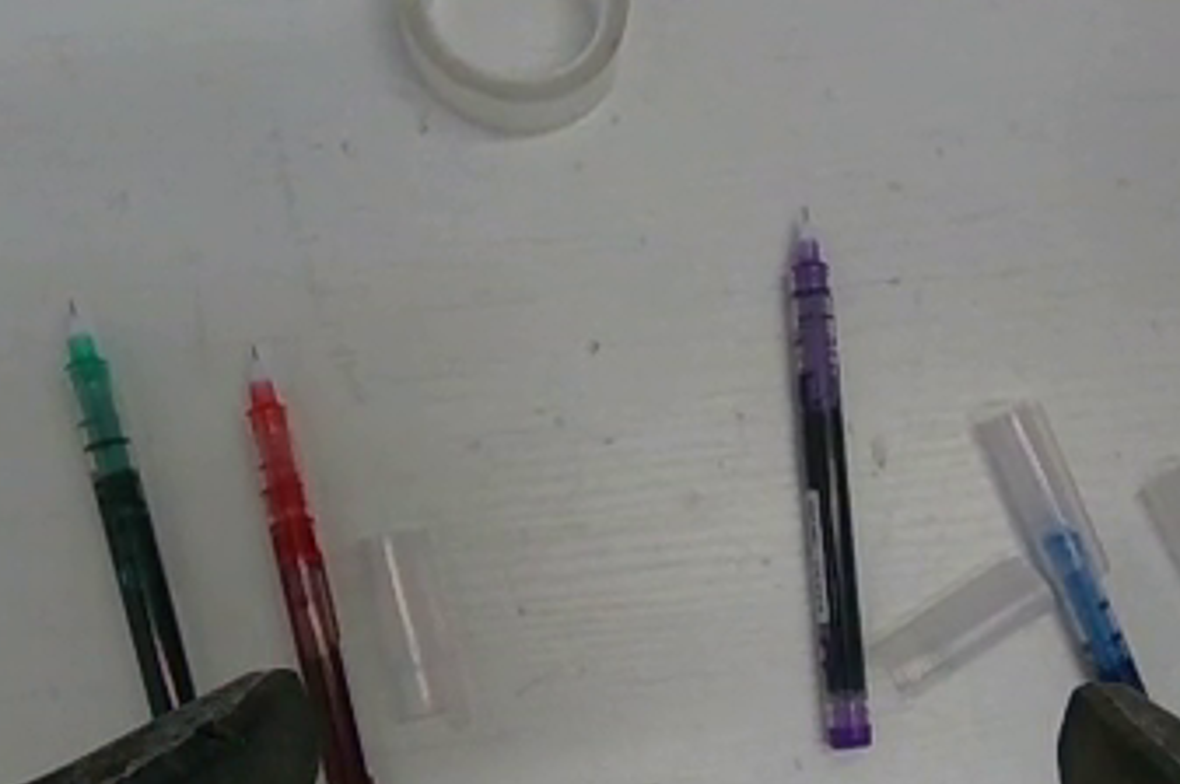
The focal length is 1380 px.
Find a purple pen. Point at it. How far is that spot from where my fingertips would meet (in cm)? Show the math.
Where the fingertips would meet: at (680, 710), depth ≈ 14.9 cm
Purple pen: at (845, 719), depth ≈ 30.7 cm
Ahead = object depth - fingertip depth = 30.7 - 14.9 = 15.8 cm
Right of the fingertips ≈ 3.1 cm
Down from the fingertips ≈ 2.0 cm
Distance = √(ahead² + right² + down²) = √(15.8² + 3.1² + 2.0²) = 16.2 cm
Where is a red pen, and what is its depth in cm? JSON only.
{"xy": [309, 603], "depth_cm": 28.9}
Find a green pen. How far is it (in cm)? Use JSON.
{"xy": [120, 505], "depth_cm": 28.4}
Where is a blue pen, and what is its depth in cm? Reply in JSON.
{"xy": [1017, 439], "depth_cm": 32.3}
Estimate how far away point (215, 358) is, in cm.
29.7
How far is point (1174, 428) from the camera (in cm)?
32.9
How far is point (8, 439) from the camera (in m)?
0.289
